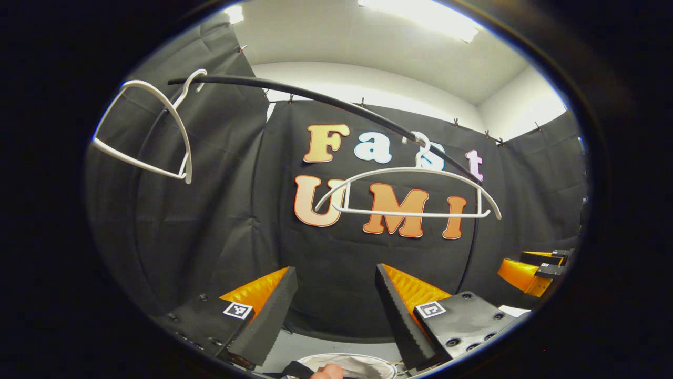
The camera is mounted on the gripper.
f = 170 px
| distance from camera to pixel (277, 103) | 1104 millimetres |
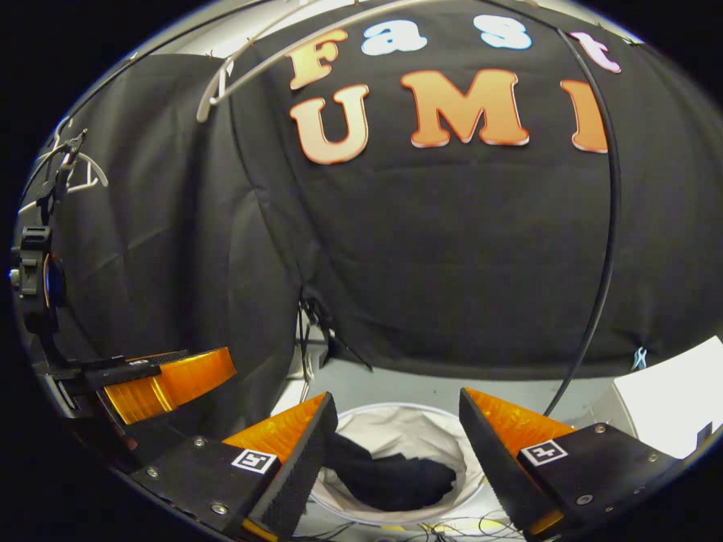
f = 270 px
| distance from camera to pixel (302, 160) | 939 millimetres |
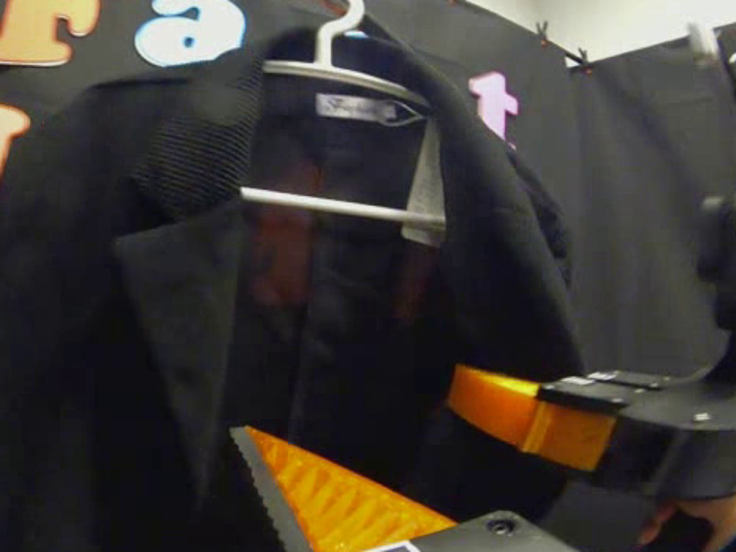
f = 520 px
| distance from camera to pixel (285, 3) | 916 millimetres |
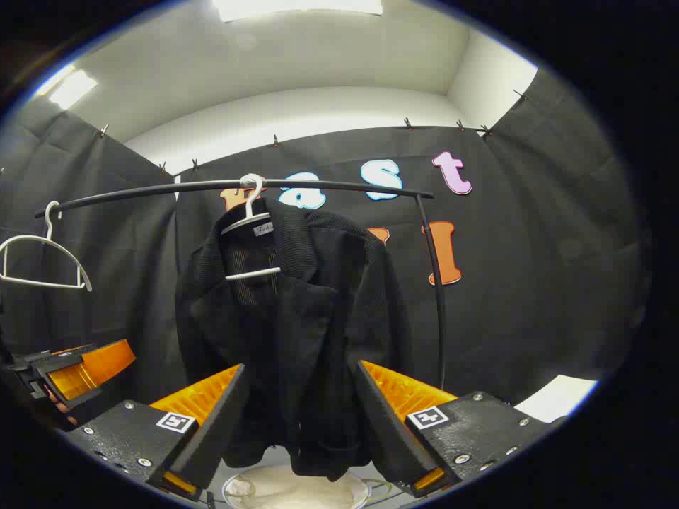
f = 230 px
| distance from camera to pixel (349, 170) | 1017 millimetres |
